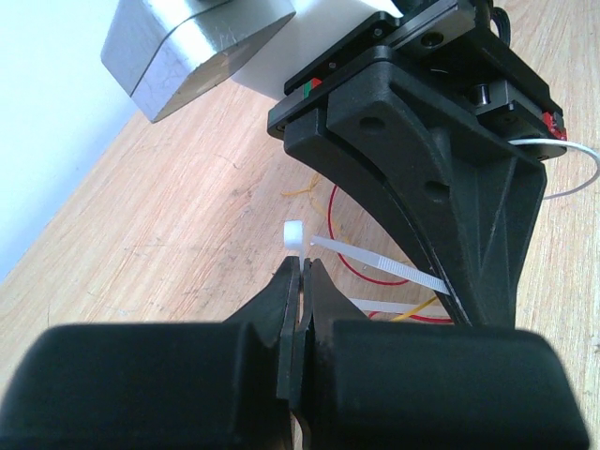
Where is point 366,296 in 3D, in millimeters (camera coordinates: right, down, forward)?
(46, 49, 256)

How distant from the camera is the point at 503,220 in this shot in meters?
0.147

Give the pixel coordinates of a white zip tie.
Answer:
(375,263)

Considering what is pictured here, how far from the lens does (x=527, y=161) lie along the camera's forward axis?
5.44 inches

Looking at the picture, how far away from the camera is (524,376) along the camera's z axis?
0.101 feet

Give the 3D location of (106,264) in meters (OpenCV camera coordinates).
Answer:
(-0.223, 0.045, 0.420)

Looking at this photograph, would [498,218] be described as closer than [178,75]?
No

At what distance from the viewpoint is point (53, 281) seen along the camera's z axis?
0.451 metres

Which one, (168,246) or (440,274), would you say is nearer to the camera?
(440,274)

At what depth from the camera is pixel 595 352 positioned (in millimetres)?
183

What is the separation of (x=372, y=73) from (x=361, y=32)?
0.048 feet

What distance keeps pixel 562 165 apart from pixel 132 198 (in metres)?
0.460

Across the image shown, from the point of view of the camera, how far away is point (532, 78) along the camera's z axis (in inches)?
4.88

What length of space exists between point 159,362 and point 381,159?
97 mm

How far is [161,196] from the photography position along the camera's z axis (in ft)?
1.478

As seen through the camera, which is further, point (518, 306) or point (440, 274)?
point (518, 306)

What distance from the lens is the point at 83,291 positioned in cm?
41.2

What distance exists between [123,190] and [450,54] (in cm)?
48.7
